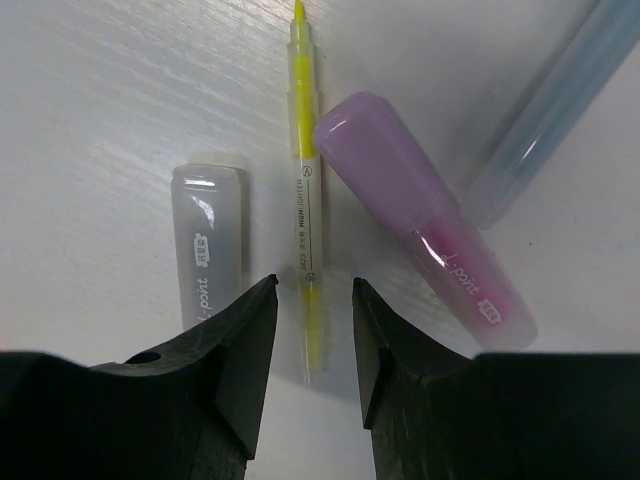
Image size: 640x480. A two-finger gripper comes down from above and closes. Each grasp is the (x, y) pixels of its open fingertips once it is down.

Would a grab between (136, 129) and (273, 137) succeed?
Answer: No

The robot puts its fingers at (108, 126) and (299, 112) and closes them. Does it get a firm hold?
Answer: No

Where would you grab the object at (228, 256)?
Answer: [[151, 241], [272, 250]]

